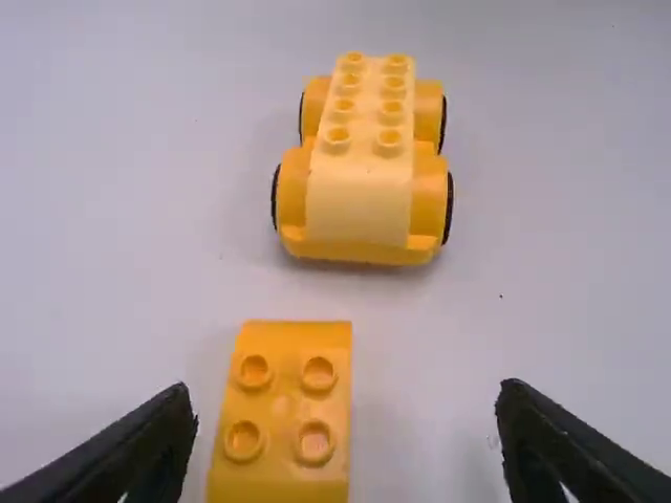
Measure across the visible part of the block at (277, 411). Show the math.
Actual span ≈ 3.1 cm
Edge pixels: (221, 411), (350, 412)
Span in pixels = √((350 - 221)² + (412 - 411)²) = 129 px
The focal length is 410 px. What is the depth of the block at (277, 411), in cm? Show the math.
Depth = focal length · actual span / span in pixels = 410 · 3.1 / 129 = 9.9 cm
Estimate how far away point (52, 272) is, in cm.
15.1
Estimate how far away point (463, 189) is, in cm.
17.5
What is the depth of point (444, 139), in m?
0.194
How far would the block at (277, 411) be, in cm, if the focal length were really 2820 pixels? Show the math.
Depth = focal length · actual span / span in pixels = 2820 · 3.1 / 129 = 67.8 cm
